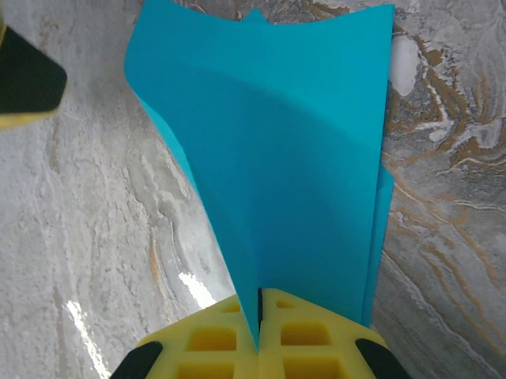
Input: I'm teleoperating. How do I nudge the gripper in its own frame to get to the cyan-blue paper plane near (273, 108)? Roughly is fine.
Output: right by 6mm, up by 51mm, forward by 44mm
